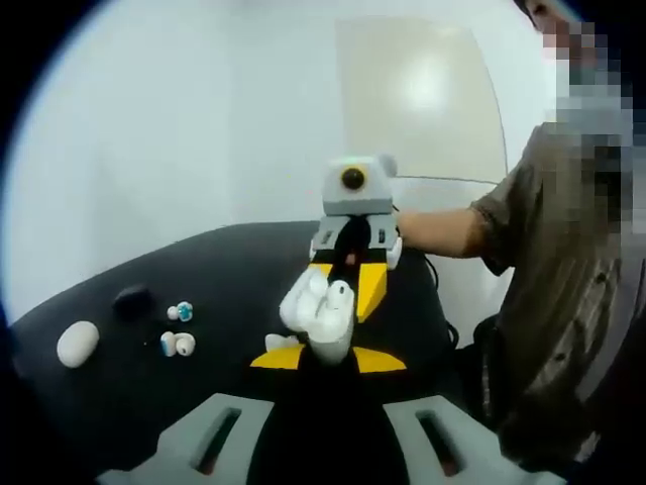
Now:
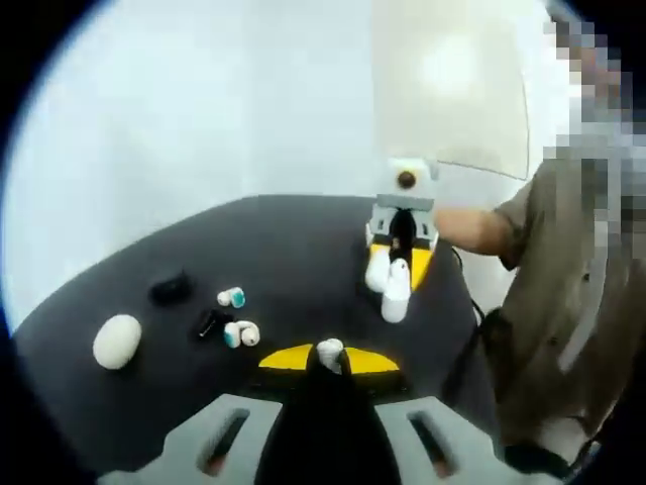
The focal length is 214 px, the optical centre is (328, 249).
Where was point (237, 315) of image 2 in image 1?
[181, 328]
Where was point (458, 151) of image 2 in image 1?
[431, 163]
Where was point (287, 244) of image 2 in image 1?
[247, 264]
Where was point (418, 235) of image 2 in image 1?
[371, 245]
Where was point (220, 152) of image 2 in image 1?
[197, 180]
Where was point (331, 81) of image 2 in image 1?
[302, 105]
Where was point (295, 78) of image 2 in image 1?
[268, 104]
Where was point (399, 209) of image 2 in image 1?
[351, 217]
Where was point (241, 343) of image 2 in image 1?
[176, 352]
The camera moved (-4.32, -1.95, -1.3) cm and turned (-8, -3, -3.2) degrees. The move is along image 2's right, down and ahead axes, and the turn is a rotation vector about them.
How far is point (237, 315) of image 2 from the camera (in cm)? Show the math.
Match in image 1: (181, 328)
Lens distortion: too large to triangulate
Estimated depth ~ 17.6 cm
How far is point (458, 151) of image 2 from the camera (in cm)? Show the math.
Match in image 1: (431, 163)
Lens distortion: too large to triangulate
Estimated depth ~ 57.5 cm
